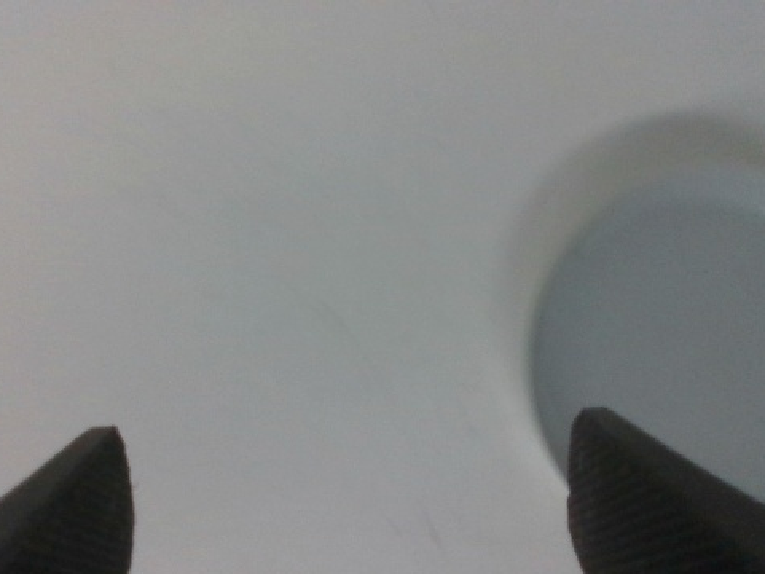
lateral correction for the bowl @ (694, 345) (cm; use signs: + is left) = -17.1
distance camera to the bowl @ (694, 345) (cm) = 35.3
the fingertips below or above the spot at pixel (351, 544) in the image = above
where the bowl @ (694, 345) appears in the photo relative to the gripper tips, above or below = above
